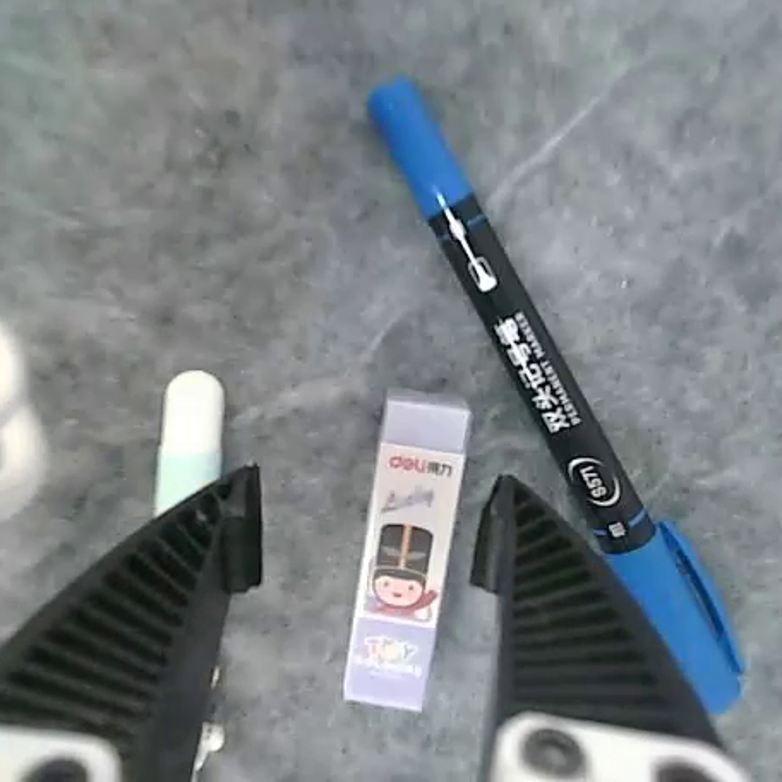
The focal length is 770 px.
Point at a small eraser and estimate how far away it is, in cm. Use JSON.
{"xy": [407, 551], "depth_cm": 14.5}
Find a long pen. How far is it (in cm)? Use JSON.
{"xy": [189, 441], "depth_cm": 15.1}
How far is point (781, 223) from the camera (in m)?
0.153
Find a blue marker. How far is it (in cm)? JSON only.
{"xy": [544, 390], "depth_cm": 14.6}
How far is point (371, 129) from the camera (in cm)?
14.9
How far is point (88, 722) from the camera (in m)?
0.084
